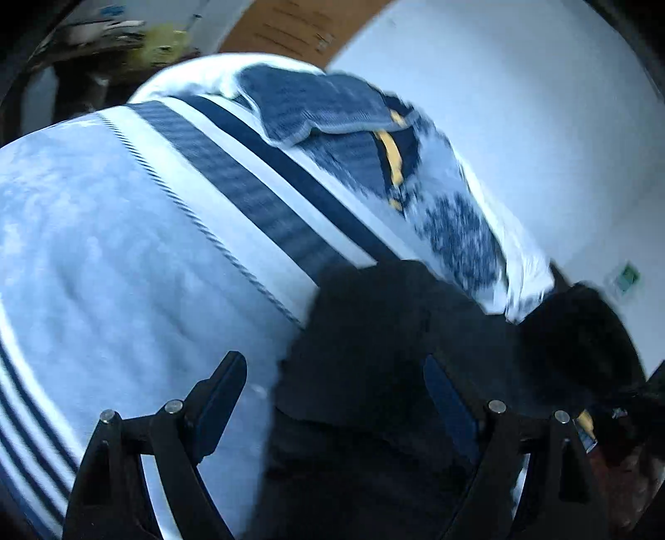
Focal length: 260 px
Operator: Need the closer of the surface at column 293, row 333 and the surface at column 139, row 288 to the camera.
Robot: the surface at column 139, row 288
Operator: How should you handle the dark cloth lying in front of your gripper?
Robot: Pinch a fold of it gently between your fingers and lift slowly so it doesn't drag the bedding along.
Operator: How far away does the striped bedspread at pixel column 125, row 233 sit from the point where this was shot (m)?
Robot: roughly 0.201 m
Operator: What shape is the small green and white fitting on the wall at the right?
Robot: It looks roughly rectangular.
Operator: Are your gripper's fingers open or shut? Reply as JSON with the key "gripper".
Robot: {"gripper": "open"}
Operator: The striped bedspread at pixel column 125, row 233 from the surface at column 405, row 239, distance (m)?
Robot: roughly 0.619 m
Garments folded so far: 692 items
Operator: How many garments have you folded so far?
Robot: 692 items
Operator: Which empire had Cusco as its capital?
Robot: The Inca Empire
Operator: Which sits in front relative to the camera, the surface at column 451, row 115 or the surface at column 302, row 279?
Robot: the surface at column 302, row 279
